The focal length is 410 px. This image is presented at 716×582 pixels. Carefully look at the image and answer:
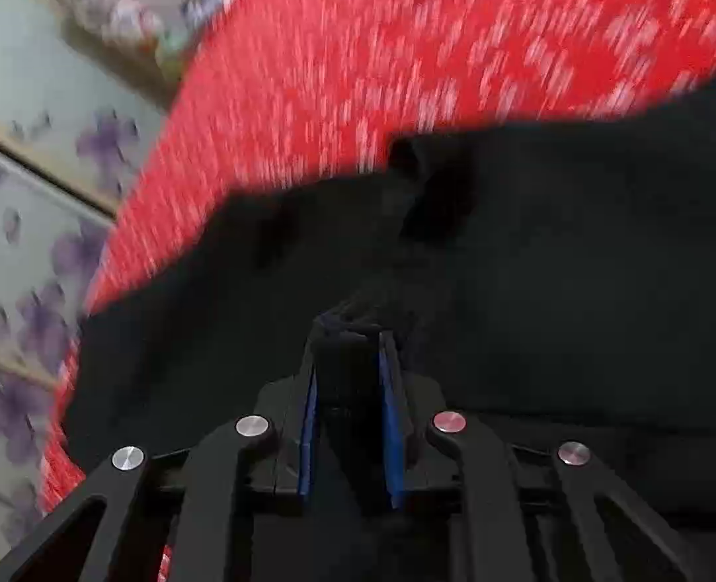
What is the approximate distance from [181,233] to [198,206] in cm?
3.6

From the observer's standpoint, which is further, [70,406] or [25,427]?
[25,427]

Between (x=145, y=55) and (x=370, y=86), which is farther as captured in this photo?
(x=145, y=55)

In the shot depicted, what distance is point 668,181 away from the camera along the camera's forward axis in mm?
114

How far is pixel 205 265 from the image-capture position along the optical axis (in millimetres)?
269

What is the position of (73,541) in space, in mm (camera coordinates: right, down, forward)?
(-49, 47, 48)

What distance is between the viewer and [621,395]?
10.7cm

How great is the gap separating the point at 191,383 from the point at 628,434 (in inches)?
10.18

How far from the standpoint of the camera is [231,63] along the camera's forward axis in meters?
0.600

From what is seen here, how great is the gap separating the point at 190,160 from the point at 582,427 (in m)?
0.543

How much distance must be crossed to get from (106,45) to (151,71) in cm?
33.2

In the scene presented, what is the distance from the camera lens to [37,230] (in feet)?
4.027

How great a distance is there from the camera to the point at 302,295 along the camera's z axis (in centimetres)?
22.3

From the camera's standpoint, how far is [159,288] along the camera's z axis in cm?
30.8

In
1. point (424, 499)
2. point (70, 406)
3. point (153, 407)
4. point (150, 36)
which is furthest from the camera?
point (150, 36)

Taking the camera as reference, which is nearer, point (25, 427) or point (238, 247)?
point (238, 247)

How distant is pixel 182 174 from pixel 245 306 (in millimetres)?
342

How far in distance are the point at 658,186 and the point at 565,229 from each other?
1.64 inches

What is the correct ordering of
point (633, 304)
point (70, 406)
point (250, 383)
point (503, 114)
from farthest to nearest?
point (70, 406) > point (250, 383) > point (503, 114) > point (633, 304)

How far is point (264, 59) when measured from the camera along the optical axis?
0.496 meters

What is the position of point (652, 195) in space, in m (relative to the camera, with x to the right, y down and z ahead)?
(0.109, -0.031, 0.118)

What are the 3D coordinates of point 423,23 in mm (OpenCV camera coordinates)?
(55, -216, 278)

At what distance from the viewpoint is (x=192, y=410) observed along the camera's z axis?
0.253 metres
